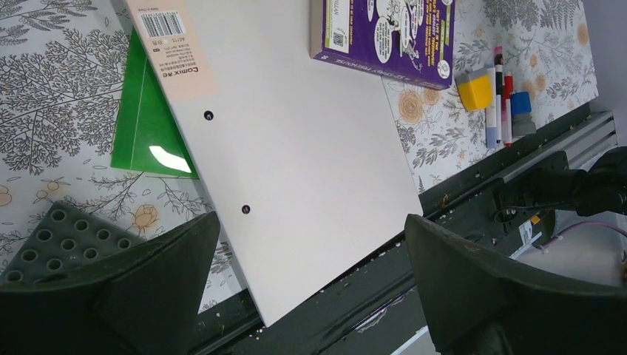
Question: Which side of the fingers is the dark grey studded baseplate at (72, 239) on, and how far over, in centimeters? Digits only. Positive means right.
Answer: -17.8

Question: I need the approach-axis distance from the fingertips to the dark grey studded baseplate at (72, 239). Use centimeters. Digits only.
Answer: 3.5

